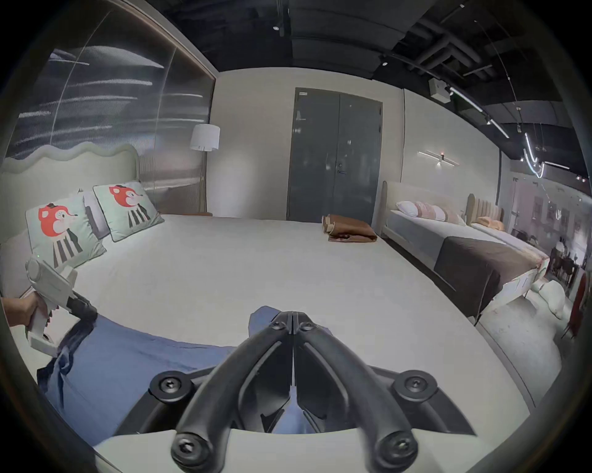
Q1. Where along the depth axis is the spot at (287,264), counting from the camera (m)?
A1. 0.60

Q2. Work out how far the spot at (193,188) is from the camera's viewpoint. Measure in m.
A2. 2.22

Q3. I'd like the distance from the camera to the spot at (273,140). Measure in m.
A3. 2.40

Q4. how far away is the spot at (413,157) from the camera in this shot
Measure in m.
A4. 2.40

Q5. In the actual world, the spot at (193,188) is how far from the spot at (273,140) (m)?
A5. 1.40

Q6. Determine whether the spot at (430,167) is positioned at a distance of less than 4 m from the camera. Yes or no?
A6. Yes

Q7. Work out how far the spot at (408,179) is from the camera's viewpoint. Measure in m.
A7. 2.54

